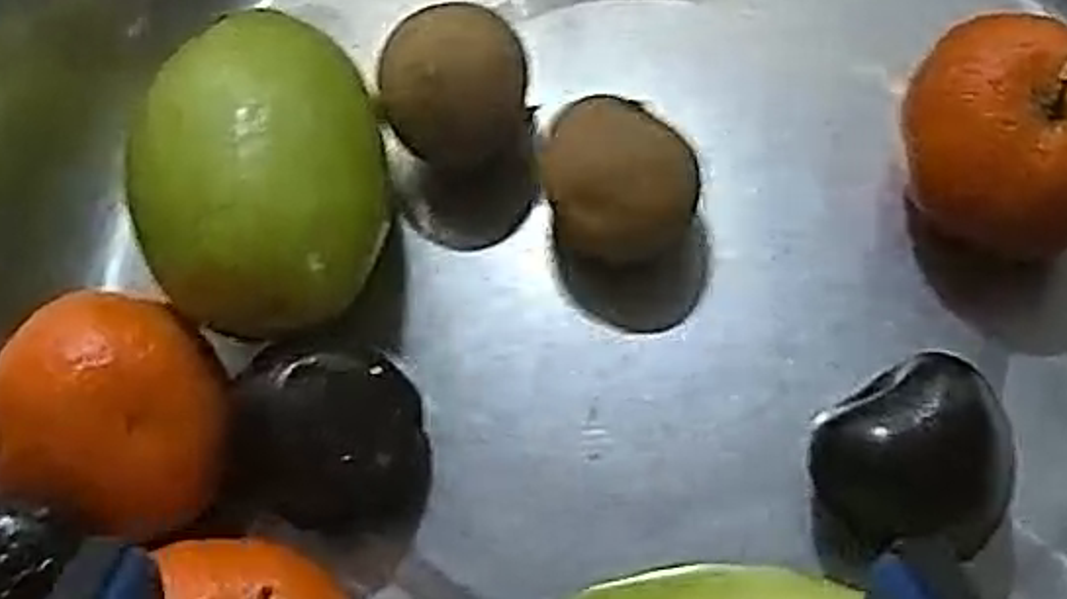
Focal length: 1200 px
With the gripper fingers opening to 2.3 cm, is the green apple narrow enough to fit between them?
No.

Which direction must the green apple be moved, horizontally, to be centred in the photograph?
Right.

